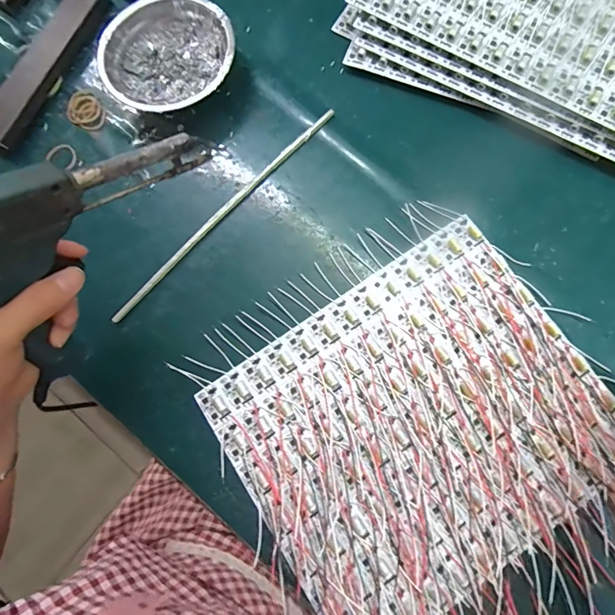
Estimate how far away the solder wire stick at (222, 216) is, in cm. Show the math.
Edge pixels: (111, 321), (332, 109)
Actual span ≈ 29.2 cm
Span in pixels = √((332 - 111)² + (321 - 109)²) = 306 px
Focal length ≈ 400 px
Depth = focal length × actual span / span in pixels = 400 × 29.2 / 306 = 38.2 cm
